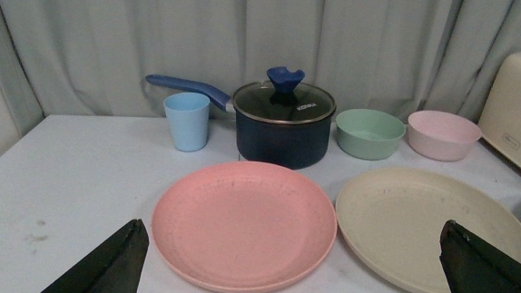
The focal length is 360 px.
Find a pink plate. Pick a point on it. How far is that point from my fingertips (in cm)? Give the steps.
Where the fingertips would meet: at (284, 223), depth: about 10.2 cm
Pink plate: at (244, 225), depth: about 46.4 cm
Forward = object depth - fingertip depth = 46.4 - 10.2 = 36.2 cm
Right of the fingertips: about -2.0 cm
Down from the fingertips: about 7.9 cm
Total distance = sqrt(forward^2 + right^2 + down^2) = sqrt(36.2^2 + (-2.0)^2 + 7.9^2) = 37.1 cm
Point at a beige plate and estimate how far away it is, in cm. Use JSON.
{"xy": [417, 229], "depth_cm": 46.1}
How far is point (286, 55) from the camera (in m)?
0.635
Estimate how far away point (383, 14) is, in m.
0.587
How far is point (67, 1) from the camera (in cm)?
58.8
